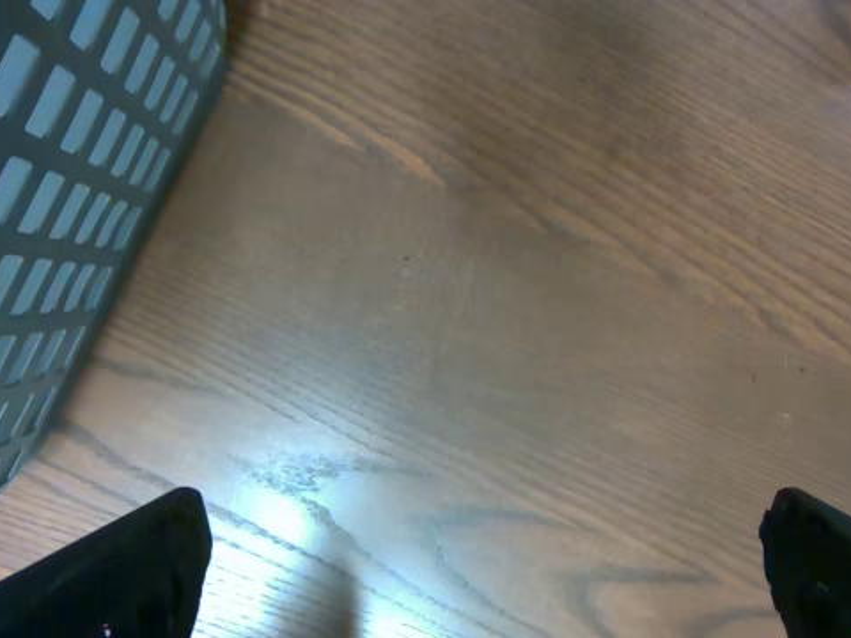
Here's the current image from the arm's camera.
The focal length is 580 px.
[INFO] forward distance from the fingertips along the gripper's axis to the grey slatted basket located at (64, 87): 159 mm
[INFO] vertical TCP jog to the grey slatted basket in wrist frame: 57 mm up
[INFO] L/R of the grey slatted basket w.r.t. gripper: left
